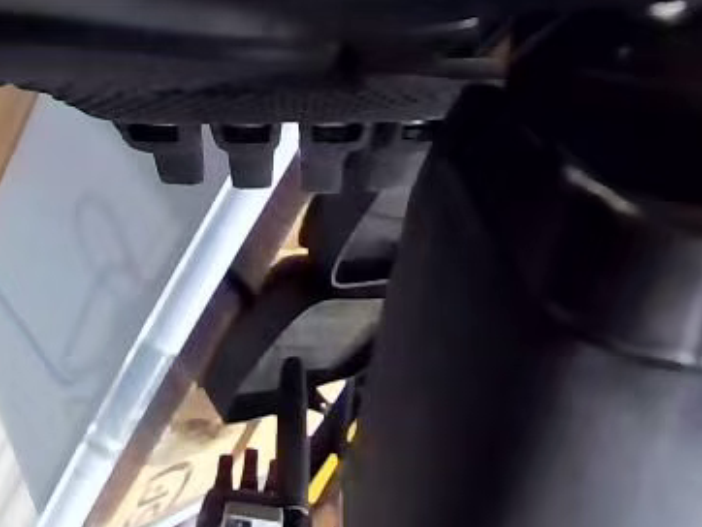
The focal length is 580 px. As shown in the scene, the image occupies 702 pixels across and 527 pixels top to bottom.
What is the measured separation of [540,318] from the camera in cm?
4.9

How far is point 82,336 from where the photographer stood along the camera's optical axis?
0.517m

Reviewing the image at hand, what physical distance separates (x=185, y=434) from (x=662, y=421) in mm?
562

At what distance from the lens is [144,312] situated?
45.5 cm

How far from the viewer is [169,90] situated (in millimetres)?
67

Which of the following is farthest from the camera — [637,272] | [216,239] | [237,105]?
[216,239]

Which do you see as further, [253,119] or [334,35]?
[253,119]

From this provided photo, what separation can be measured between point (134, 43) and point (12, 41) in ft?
0.040

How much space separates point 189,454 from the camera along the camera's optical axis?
581mm

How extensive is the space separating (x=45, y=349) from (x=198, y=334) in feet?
0.667

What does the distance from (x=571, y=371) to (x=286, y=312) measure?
1.338 ft

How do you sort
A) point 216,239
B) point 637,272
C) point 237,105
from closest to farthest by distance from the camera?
point 637,272 → point 237,105 → point 216,239

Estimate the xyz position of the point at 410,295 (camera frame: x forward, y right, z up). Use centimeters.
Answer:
(6.3, 0.6, -0.3)

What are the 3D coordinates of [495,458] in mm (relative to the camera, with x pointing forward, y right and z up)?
(54, 13, -17)

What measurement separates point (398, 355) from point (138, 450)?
53.1 cm

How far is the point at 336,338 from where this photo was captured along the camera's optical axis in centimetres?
51.1

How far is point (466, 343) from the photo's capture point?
0.055m

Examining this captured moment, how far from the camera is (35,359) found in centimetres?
57.7

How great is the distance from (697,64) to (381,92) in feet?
0.103

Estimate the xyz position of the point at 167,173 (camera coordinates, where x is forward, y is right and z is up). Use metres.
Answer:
(0.145, -0.048, 0.024)

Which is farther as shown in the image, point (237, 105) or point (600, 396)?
point (237, 105)

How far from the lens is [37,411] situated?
57.1cm
